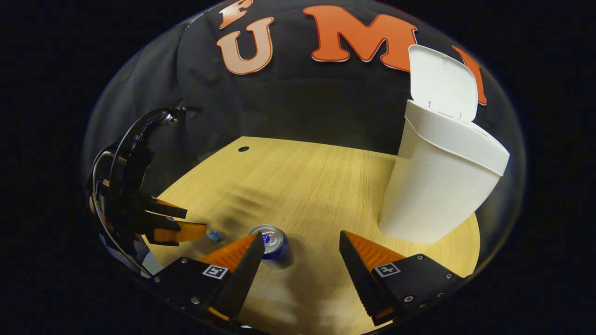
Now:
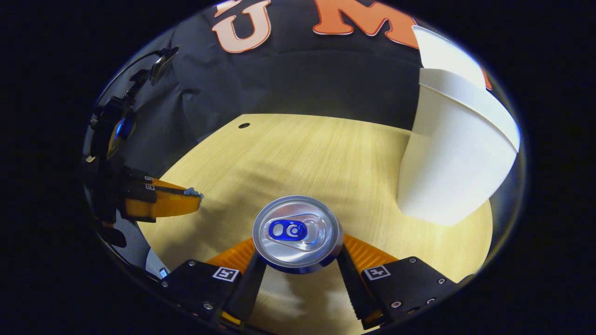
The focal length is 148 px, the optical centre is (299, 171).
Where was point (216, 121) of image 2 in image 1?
[216, 145]
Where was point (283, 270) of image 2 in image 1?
[268, 257]
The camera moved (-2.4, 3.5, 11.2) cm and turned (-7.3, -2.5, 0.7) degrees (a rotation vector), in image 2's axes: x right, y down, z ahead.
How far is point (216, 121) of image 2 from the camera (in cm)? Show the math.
Same point in image 1: (216, 145)
Lens distortion: too large to triangulate
Depth ≈ 67.8 cm
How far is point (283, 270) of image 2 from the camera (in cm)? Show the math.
Same point in image 1: (268, 257)
Lens distortion: too large to triangulate
Depth ≈ 8.9 cm
